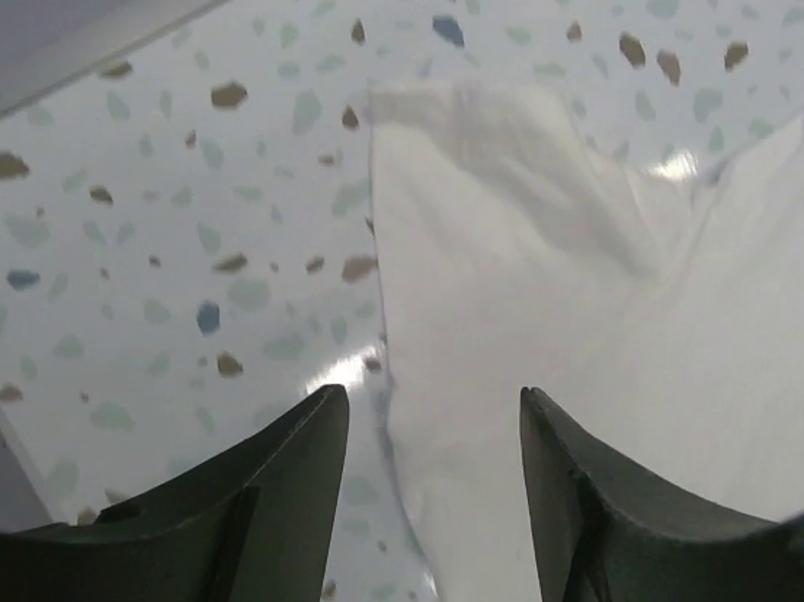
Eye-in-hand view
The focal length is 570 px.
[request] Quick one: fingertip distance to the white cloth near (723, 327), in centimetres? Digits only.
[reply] 22
